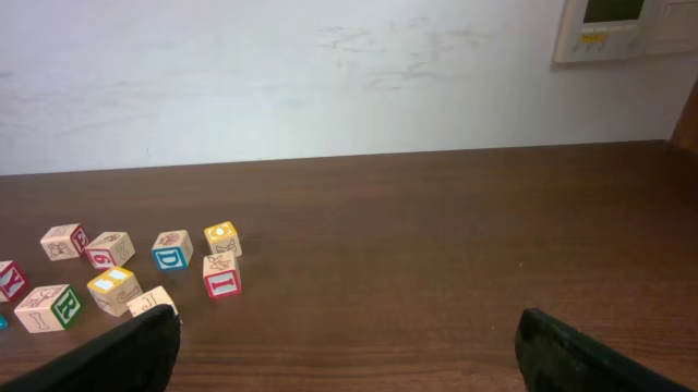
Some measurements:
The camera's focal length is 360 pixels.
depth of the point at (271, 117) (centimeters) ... 59.0
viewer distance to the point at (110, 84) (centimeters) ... 56.0
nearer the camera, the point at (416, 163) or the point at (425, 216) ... point at (425, 216)
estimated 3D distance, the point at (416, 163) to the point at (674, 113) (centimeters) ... 44.7
